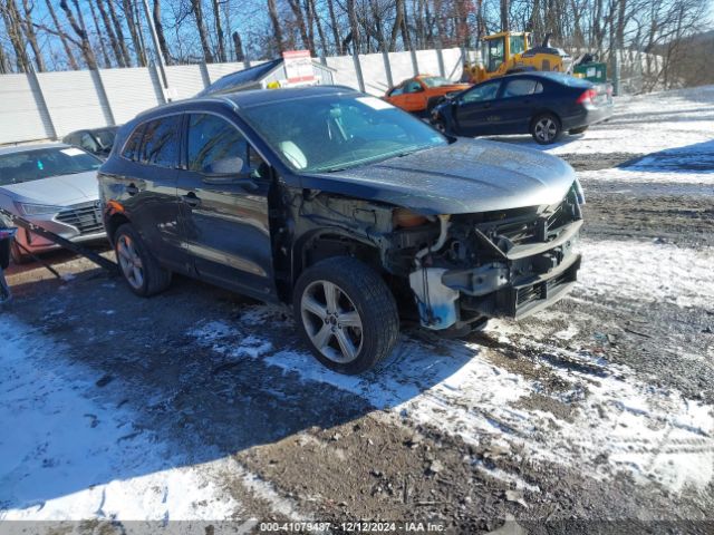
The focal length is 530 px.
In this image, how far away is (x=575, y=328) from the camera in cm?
386

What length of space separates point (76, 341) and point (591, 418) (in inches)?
164

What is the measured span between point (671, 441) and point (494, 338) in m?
1.36

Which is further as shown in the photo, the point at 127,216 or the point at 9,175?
the point at 9,175

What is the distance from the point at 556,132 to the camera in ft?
38.0

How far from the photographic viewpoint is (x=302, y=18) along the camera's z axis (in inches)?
1633

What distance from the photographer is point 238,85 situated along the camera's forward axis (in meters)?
11.1

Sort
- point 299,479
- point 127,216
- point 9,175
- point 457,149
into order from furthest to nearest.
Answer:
point 9,175, point 127,216, point 457,149, point 299,479

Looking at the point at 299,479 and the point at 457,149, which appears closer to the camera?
the point at 299,479

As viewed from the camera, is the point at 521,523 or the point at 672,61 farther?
the point at 672,61

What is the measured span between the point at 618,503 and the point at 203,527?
6.16ft

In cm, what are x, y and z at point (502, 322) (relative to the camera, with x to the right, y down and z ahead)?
(110, 42, 405)

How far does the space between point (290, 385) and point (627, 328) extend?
239 centimetres

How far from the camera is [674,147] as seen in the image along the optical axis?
373 inches

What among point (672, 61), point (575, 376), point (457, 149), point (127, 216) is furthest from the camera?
point (672, 61)

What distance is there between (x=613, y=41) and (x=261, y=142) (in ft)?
108

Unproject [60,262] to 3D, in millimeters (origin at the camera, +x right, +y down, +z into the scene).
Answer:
(-4148, -70, 7488)

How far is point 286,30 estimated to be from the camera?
41.3 meters

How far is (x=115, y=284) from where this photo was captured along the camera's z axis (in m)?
6.27

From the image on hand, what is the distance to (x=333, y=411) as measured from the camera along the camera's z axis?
3240mm

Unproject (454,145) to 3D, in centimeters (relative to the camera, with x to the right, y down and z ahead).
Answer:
(80, -100, 437)

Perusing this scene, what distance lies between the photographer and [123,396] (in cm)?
370

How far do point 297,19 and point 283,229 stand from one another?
42.3 m
